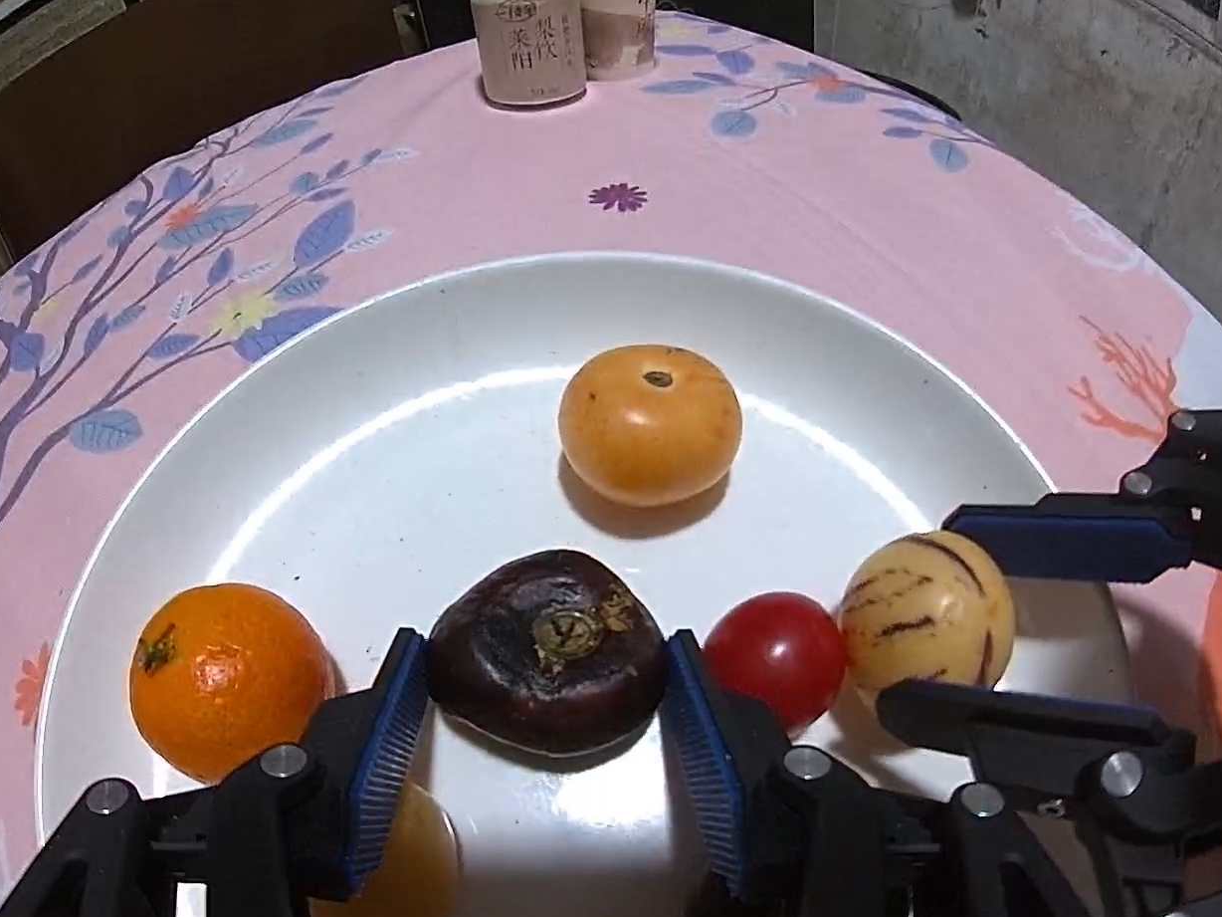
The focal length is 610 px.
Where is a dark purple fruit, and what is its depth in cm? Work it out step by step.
Pixel: (548, 659)
Edges: (479, 582), (612, 742)
Apparent size = √((612 − 479)² + (742 − 582)²) = 208 px
Actual size ≈ 4.1 cm
Distance from the camera = focal length × actual size / apparent size = 610 × 4.1 / 208 = 12.0 cm
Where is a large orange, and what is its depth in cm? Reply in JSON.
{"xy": [233, 673], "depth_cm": 10.2}
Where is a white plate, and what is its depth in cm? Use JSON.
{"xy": [382, 462], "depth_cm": 16.6}
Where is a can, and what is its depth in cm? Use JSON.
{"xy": [526, 8], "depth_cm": 26.6}
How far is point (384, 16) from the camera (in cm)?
86.0
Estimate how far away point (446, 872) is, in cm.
9.7
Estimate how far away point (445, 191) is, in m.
0.269
